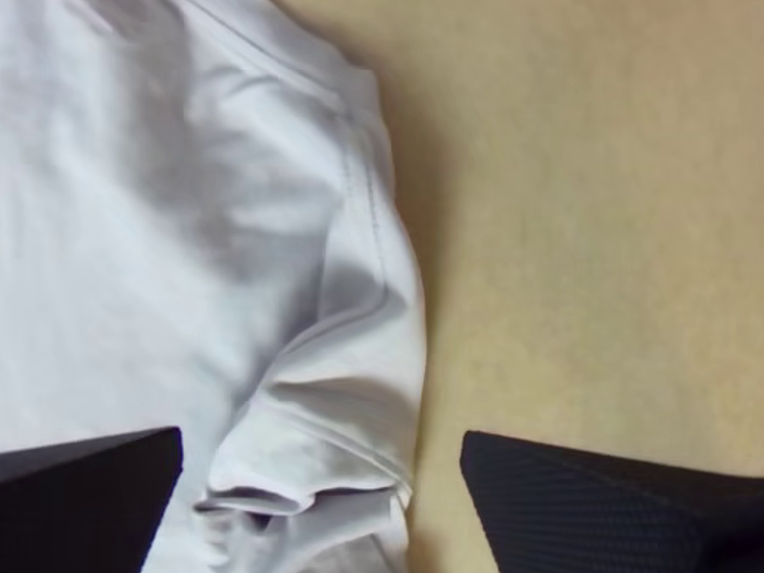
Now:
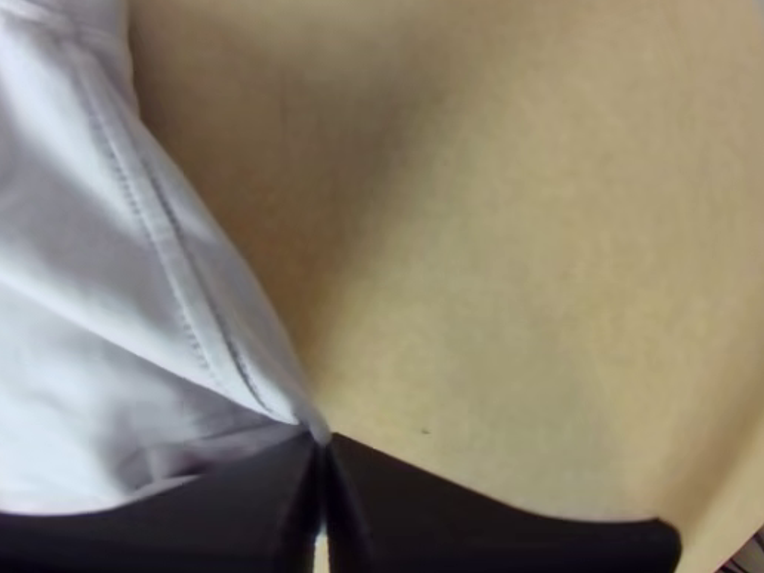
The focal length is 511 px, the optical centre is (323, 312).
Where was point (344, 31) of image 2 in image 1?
[568, 165]
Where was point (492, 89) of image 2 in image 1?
[666, 211]
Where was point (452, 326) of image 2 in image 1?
[624, 395]
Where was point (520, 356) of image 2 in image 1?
[667, 415]
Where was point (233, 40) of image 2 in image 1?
[487, 169]
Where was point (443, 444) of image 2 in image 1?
hidden
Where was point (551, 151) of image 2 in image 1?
[702, 258]
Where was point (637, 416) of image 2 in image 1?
[742, 459]
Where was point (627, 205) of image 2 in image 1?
[749, 295]
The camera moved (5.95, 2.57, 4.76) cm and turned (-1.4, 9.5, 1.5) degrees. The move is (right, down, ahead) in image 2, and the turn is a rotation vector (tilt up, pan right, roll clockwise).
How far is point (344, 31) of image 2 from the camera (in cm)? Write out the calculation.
Same point in image 1: (568, 165)
Lens distortion: too large to triangulate
Depth by eye ~ 14.9 cm
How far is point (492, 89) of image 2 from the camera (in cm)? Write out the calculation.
Same point in image 1: (666, 211)
Lens distortion: too large to triangulate
Depth by eye ~ 16.1 cm
